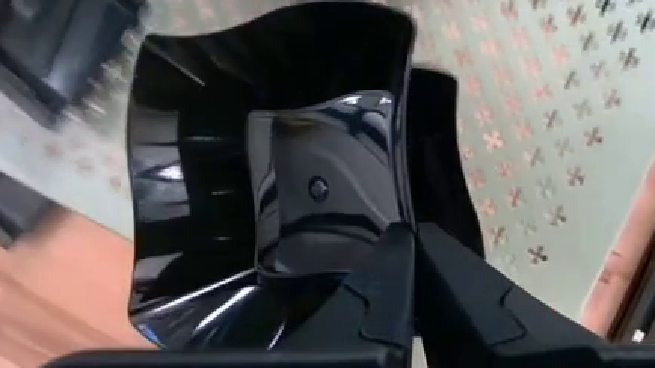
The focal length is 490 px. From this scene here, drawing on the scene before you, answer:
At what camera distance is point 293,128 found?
0.138 metres

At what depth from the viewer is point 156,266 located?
0.152m

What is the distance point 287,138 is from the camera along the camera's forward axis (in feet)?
0.456

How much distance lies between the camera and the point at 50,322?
38.5 centimetres

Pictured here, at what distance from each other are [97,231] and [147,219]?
25.2 cm

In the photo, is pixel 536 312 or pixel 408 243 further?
pixel 408 243

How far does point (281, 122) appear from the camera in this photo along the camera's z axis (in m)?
0.140

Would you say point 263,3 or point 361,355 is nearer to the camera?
point 361,355

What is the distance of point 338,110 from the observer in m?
0.131

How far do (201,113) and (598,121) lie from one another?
14.0 centimetres

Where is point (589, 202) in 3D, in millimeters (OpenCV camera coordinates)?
(96, 7, 172)

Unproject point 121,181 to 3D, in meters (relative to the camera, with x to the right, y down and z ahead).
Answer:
(-0.083, -0.001, 0.207)

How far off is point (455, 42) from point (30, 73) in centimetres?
16.6

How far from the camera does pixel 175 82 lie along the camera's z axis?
15.7 cm

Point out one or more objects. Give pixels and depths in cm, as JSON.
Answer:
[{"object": "wavy square plate", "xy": [263, 172], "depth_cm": 14.4}]

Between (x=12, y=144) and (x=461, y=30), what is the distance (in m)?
0.192

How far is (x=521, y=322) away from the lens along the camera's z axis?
0.203 ft

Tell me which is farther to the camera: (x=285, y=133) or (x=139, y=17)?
(x=139, y=17)
